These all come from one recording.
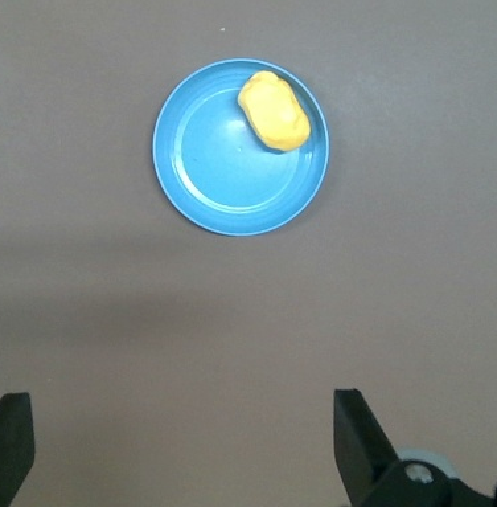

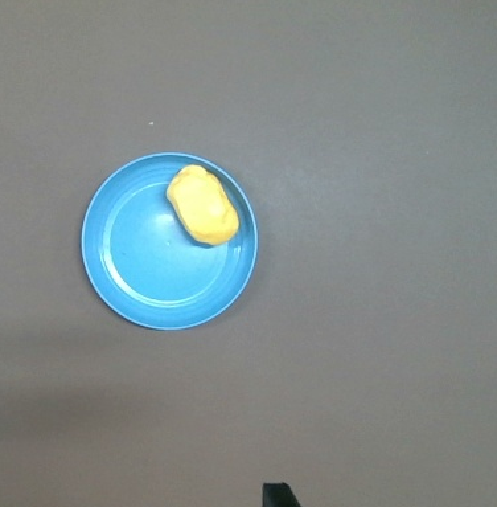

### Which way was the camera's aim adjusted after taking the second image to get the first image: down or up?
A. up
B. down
B

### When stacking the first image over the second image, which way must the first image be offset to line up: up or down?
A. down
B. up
A

